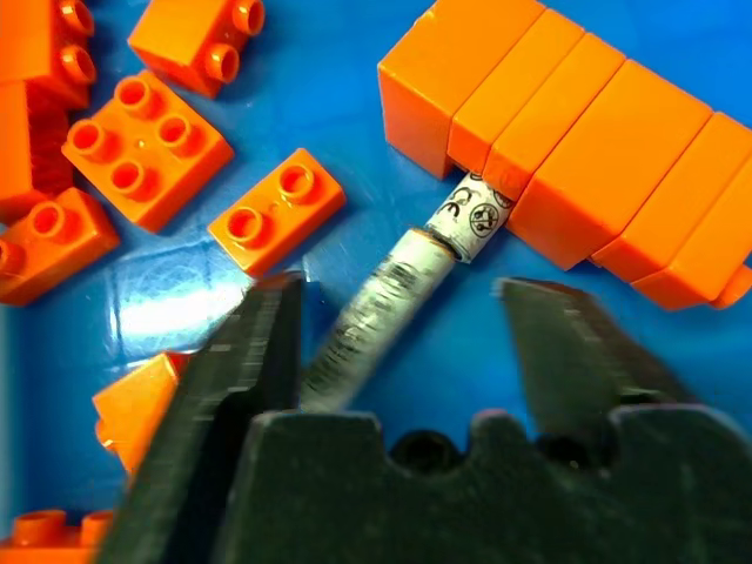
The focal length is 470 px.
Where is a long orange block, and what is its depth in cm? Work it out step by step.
Position in the image: (588, 154)
Edge pixels: (566, 134), (646, 197)
Apparent span = sqrt((646 - 566)^2 + (197 - 134)^2) = 102 px
Physical span: about 2.0 cm
Distance = focal length * physical span / apparent span = 470 * 2.0 / 102 = 9.2 cm
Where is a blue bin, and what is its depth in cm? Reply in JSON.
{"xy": [351, 106], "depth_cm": 12.9}
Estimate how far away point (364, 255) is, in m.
0.121
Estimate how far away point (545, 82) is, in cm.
9.4
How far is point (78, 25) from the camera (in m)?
0.128
